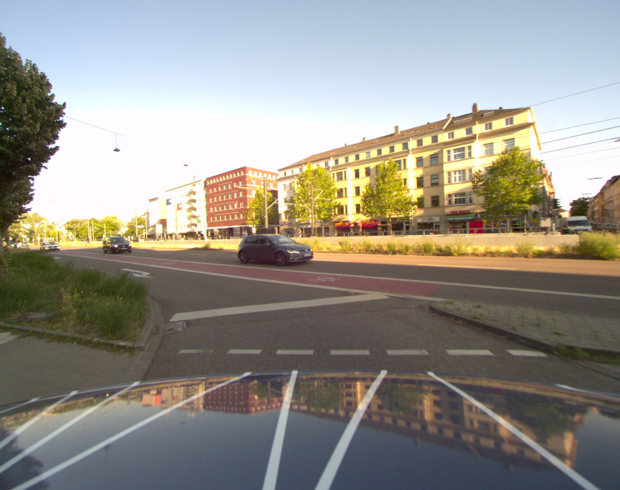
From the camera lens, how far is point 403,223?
4709 cm

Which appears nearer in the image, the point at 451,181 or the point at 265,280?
the point at 265,280

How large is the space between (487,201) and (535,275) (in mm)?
37371

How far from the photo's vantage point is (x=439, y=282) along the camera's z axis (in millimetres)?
7923

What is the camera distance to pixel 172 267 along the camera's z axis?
45.5 feet

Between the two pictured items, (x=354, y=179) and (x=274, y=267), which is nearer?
(x=274, y=267)

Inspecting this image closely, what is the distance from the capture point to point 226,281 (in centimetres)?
938

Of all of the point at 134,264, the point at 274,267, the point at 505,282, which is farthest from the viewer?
the point at 134,264

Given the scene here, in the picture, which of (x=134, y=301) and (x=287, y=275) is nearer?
(x=134, y=301)

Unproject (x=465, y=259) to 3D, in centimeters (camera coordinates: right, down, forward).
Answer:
(678, 64, 1194)

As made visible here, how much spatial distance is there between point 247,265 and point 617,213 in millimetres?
84358

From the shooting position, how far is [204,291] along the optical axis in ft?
26.0

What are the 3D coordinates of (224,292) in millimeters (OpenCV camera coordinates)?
(-2534, 1405, 7712)

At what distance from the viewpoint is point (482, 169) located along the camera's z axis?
39.7 metres

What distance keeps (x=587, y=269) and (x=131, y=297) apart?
13.2m

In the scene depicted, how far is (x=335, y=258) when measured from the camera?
14.6 meters

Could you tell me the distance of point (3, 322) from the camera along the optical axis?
16.1 ft

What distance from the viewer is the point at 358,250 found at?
15837mm

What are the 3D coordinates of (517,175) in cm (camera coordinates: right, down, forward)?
(2513, -850, 3340)

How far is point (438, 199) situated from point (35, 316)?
53.6 meters

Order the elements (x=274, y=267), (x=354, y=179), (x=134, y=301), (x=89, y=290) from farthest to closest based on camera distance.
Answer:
(x=354, y=179), (x=274, y=267), (x=89, y=290), (x=134, y=301)

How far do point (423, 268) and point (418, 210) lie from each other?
125ft

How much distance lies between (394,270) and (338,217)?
146 feet
